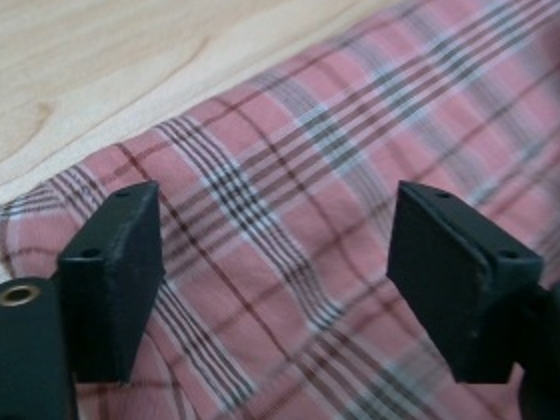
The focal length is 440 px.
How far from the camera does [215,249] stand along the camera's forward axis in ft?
0.339

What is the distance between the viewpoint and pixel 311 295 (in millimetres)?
103

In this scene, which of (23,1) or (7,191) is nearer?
(7,191)

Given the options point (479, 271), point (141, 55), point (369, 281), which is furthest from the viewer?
point (141, 55)

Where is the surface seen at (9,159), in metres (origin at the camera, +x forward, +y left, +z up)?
(0.125, 0.082, 0.016)

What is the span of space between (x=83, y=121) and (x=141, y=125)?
0.019 m

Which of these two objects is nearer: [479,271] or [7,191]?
[479,271]

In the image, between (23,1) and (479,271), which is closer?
(479,271)

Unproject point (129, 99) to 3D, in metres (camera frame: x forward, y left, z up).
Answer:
(0.145, 0.052, 0.038)

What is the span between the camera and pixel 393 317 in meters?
0.102

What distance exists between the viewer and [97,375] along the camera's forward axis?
0.221 ft

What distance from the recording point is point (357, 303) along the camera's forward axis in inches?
4.08

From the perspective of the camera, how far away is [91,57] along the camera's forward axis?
15.1cm

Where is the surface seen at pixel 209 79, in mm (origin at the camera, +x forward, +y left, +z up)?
(156, 26, 47)

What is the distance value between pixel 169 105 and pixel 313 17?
7.8cm

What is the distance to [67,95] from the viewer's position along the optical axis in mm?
141

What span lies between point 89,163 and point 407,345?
0.296ft

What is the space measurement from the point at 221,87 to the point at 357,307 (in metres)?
0.093

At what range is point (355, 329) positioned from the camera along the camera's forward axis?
0.329 ft

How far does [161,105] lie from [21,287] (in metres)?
0.094

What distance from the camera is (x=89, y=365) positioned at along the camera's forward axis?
0.067 meters

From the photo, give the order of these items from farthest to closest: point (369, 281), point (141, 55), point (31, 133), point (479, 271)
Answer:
point (141, 55), point (31, 133), point (369, 281), point (479, 271)
